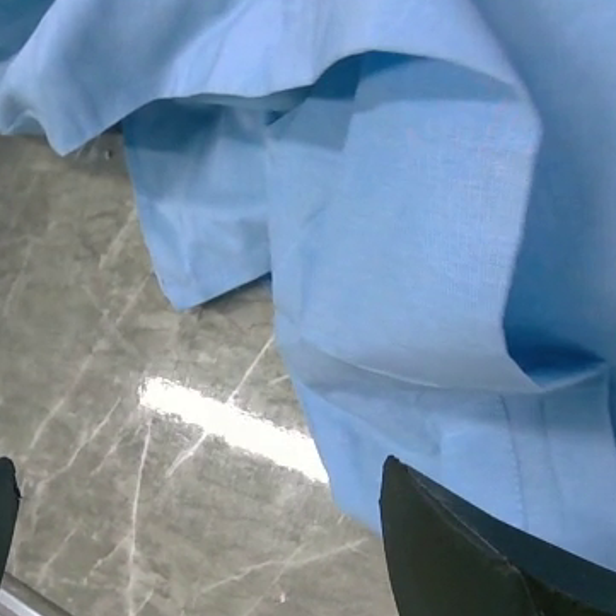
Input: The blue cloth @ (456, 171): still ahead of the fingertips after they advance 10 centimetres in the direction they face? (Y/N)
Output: N
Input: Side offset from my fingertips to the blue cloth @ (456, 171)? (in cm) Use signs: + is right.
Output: 6.1
